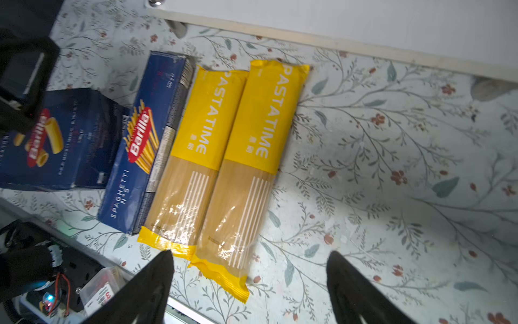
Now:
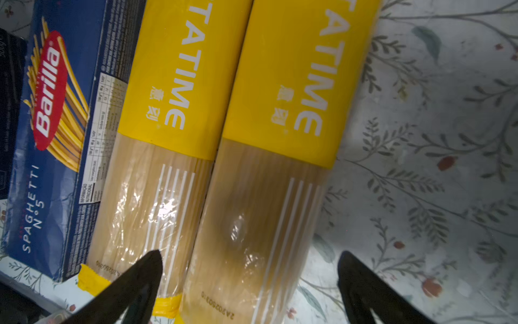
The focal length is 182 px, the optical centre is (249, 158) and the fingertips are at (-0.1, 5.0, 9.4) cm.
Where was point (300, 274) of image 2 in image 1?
[260, 231]
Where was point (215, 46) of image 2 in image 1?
[223, 117]
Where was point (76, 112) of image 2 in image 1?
[152, 144]
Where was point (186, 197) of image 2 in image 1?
[203, 189]
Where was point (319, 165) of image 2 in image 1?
[268, 172]
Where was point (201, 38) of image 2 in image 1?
[216, 113]
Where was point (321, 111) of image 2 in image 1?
[268, 147]
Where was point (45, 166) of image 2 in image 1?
[132, 170]
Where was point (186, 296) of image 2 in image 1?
[199, 244]
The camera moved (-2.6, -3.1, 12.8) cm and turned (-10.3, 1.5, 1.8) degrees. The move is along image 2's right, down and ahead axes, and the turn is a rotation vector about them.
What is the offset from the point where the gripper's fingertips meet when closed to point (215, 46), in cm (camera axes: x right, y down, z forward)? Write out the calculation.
Same point in image 1: (223, 117)
Lens distortion: small
Corrected for the turn = (223, 117) rotated by (10.3, -1.5, -1.8) degrees = (215, 81)
Parallax in y = 81 - 46 = 35 px
Pixels from centre = 81 - 158 = -77 px
Depth = (focal length * move down - pixels from centre * move ahead) / parallax = (182 * (-3.1) - (-77) * 12.8) / 35 = (-564.2 - (-985.6)) / 35 = 421.4 / 35 = 12.0 cm
Right of the camera: about -2.2 cm
Down from the camera: about -6.9 cm
From the fingertips = (right, down, depth) - fingertips = (-2.2, -6.9, 12.0) - (-0.1, 5.0, 9.4) = (-2.1, -11.9, 2.6) cm
Would the fingertips close on that exact spot? no
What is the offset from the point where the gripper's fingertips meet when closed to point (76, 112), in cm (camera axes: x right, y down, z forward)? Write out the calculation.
Same point in image 1: (152, 144)
Lens distortion: small
Corrected for the turn = (152, 144) rotated by (10.3, -1.5, -1.8) degrees = (142, 113)
Parallax in x = 142 - 76 = 66 px
Pixels from centre = 142 - 249 = -107 px
Depth = (focal length * move right - pixels from centre * move ahead) / parallax = (182 * (-2.6) - (-107) * 12.8) / 66 = (-473.2 - (-1369.6)) / 66 = 896.4 / 66 = 13.6 cm
Right of the camera: about -13.1 cm
Down from the camera: about -3.2 cm
From the fingertips = (right, down, depth) - fingertips = (-13.1, -3.2, 13.6) - (-0.1, 5.0, 9.4) = (-13.0, -8.2, 4.2) cm
Would the fingertips close on that exact spot? no
